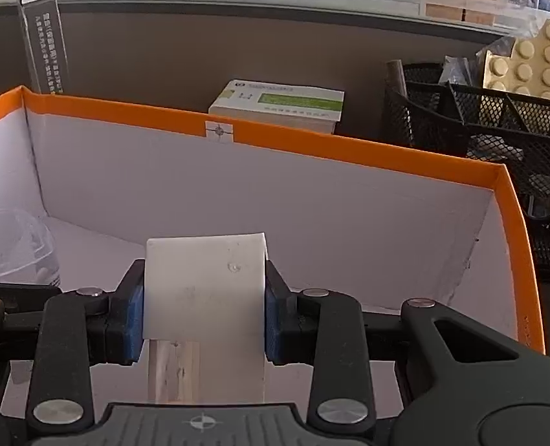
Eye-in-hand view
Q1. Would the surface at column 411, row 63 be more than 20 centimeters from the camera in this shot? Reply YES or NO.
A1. YES

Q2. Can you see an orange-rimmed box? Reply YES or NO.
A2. YES

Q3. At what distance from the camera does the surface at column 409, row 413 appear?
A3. Approximately 6.1 centimeters

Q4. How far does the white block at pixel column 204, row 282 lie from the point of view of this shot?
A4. Approximately 11.8 centimeters

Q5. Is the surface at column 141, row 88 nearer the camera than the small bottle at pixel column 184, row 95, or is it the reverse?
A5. Can't see any small bottle

